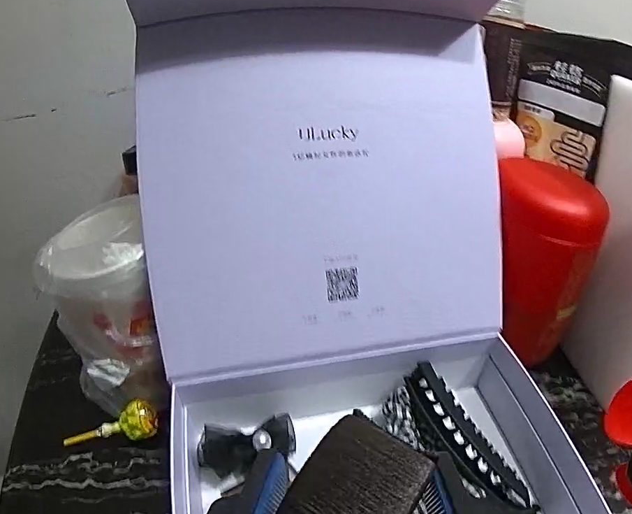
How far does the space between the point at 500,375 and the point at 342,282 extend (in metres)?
0.131

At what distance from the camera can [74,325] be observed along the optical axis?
24.1 centimetres

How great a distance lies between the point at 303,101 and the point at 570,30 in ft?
1.211

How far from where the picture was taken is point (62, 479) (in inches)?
9.36

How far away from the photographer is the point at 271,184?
0.800 ft

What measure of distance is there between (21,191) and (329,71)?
0.356 m

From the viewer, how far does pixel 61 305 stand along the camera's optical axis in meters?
0.231

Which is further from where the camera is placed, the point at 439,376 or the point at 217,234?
the point at 439,376

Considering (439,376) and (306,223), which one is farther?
(439,376)

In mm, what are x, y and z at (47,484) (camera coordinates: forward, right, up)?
(233, -200, -148)

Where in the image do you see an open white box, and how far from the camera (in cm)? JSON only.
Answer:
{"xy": [548, 417], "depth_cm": 21.8}

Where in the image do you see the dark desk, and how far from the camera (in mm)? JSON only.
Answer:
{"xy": [87, 480], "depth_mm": 240}

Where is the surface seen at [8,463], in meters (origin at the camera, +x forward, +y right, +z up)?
(0.245, -0.250, -0.143)

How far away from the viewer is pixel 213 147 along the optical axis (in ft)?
0.780

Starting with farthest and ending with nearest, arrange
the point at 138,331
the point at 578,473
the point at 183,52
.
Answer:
the point at 138,331 → the point at 183,52 → the point at 578,473

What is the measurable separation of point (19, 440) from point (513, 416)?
1.252 feet

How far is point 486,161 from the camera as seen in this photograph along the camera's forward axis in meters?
0.264

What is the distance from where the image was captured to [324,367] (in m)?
0.258

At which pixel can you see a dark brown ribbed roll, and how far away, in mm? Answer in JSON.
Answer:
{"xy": [353, 501], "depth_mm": 79}

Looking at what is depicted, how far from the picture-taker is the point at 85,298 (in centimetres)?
22.9
